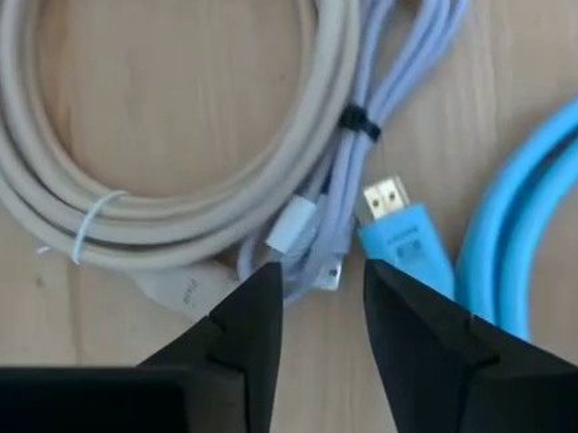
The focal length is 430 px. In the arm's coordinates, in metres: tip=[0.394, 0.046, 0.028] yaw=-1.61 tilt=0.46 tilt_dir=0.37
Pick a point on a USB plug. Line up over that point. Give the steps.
USB plug: pixel (401, 233)
Where the gripper would land: (326, 271)
Offset right in the image ≈ 0.021 m
Offset up in the image ≈ 0.011 m
Image right, in the arm's axes = (cos(yaw), sin(yaw)) = (cos(-1.61), sin(-1.61)) = (-0.039, -0.999)
Image up, in the arm's axes = (-sin(yaw), cos(yaw)) = (0.999, -0.039)
Move = offset right × image right + offset up × image up = 0.021 × (-0.039, -0.999) + 0.011 × (0.999, -0.039) = (0.010, -0.021) m
Target = tip + move = (0.394, 0.046) + (0.010, -0.021) = (0.404, 0.025) m
Length of the move = √(0.010² + (-0.021)²) = 0.023 m
Already lined up (within 0.02 m)? 0.023 ≥ 0.02, so no
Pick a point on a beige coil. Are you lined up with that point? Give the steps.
Beige coil: pixel (139, 119)
Where the gripper would land: (326, 271)
Offset right in the image ≈ -0.063 m
Offset up in the image ≈ 0.049 m
Image right, in the arm's axes = (cos(yaw), sin(yaw)) = (cos(-1.61), sin(-1.61)) = (-0.039, -0.999)
Image up, in the arm's axes = (-sin(yaw), cos(yaw)) = (0.999, -0.039)
Move = offset right × image right + offset up × image up = -0.063 × (-0.039, -0.999) + 0.049 × (0.999, -0.039) = (0.051, 0.061) m
Target = tip + move = (0.394, 0.046) + (0.051, 0.061) = (0.445, 0.107) m
Length of the move = √(0.051² + 0.061²) = 0.080 m
Lined up (within 0.02 m)? 0.080 ≥ 0.02, so no
